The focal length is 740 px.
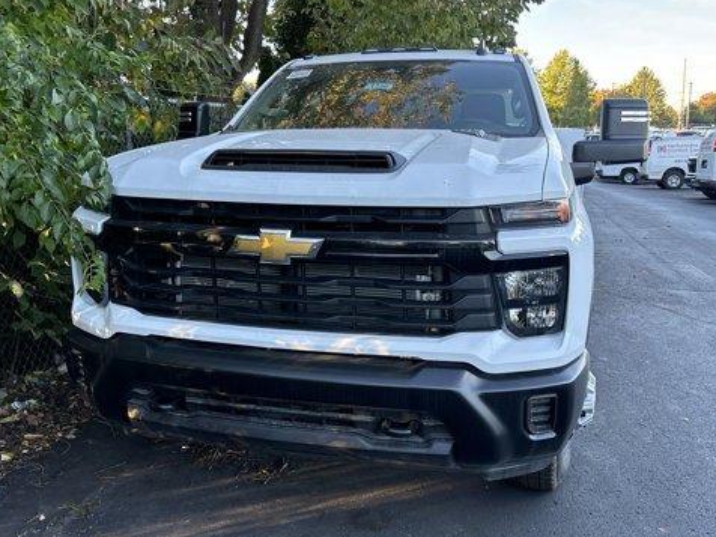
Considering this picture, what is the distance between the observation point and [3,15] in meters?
3.29

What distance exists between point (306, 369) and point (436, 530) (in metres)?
1.04

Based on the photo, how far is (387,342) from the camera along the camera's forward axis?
2642mm

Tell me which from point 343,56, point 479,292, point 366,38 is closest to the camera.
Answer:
point 479,292

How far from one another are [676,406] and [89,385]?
345 cm

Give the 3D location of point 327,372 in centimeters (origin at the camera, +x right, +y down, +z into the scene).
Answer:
(-11, 37, 263)

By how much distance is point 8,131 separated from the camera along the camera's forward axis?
289 centimetres

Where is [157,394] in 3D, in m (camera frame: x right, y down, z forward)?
(-0.80, 0.50, 2.92)

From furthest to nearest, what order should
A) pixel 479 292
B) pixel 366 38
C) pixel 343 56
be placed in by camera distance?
1. pixel 366 38
2. pixel 343 56
3. pixel 479 292

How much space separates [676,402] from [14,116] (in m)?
4.05

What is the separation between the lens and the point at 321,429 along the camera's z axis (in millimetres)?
2727

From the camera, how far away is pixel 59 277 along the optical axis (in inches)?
151

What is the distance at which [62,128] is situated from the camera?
10.2ft

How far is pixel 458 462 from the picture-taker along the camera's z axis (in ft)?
8.82

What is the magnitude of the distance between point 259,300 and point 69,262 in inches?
46.5

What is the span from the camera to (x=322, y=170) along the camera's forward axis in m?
2.77

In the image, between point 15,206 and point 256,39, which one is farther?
point 256,39

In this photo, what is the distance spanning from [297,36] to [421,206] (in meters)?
12.4

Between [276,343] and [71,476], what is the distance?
1504 millimetres

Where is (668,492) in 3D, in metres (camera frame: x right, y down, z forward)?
(1.44, 1.04, 3.52)

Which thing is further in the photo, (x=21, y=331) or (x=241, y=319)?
(x=21, y=331)

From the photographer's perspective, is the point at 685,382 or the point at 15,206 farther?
the point at 685,382

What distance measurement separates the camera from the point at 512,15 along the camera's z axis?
1226cm
